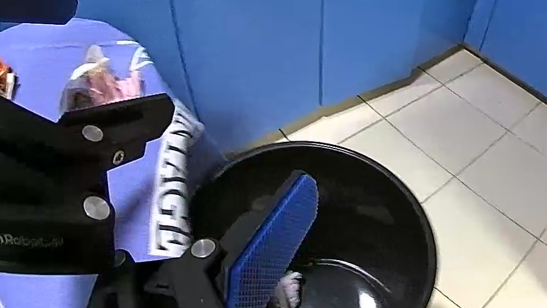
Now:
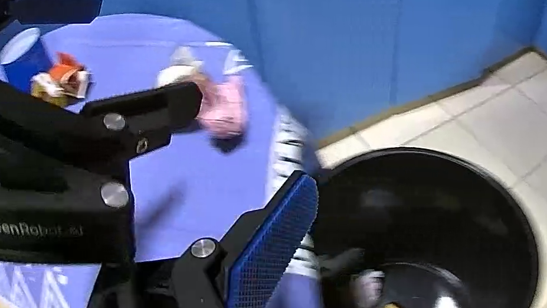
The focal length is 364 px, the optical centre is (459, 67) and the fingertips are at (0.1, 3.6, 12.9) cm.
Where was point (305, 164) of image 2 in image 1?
[191, 155]
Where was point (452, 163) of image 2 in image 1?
[362, 162]
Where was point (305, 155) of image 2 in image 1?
[192, 146]
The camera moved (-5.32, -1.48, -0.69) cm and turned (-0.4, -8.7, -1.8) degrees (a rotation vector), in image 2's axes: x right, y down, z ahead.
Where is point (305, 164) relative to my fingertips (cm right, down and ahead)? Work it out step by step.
Same point in image 1: (191, 155)
Lens distortion: too large to triangulate
Estimated depth ≈ 27.9 cm
Right of the camera ≈ -12.9 cm
Down from the camera ≈ 8.1 cm
Offset = (right, down, depth) − fingertips = (-12.9, 8.1, 27.9) − (0.1, 3.6, 12.9) = (-13.0, 4.5, 15.0) cm
Would closing now pinch that exact spot? no
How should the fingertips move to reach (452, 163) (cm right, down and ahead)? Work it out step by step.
Same point in image 1: (362, 162)
Lens distortion: too large to triangulate
Estimated depth ≈ 35.1 cm
Right of the camera ≈ -0.6 cm
Down from the camera ≈ 9.5 cm
Offset = (right, down, depth) − fingertips = (-0.6, 9.5, 35.1) − (0.1, 3.6, 12.9) = (-0.7, 5.9, 22.2) cm
Would closing now pinch that exact spot? no
